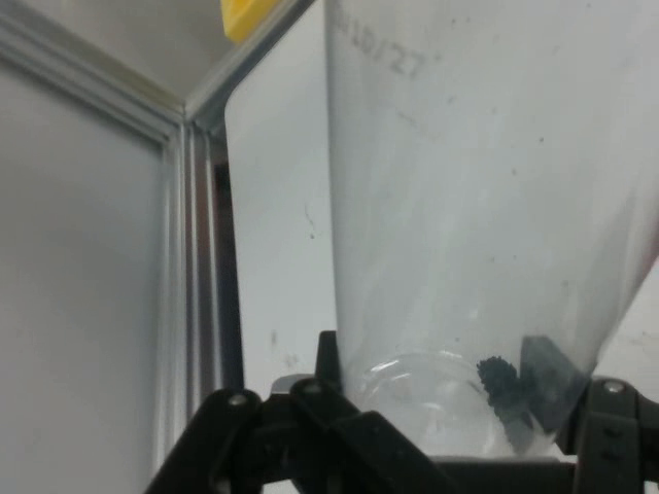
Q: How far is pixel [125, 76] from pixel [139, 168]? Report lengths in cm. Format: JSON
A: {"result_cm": 14}
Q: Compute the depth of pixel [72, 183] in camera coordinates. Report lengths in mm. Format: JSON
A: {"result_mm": 780}
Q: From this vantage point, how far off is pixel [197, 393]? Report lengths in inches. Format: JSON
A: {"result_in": 26}
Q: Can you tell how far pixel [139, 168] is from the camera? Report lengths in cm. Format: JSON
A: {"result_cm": 89}
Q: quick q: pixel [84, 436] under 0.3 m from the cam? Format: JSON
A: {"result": false}
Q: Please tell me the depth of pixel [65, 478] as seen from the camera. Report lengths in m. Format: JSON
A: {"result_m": 0.57}
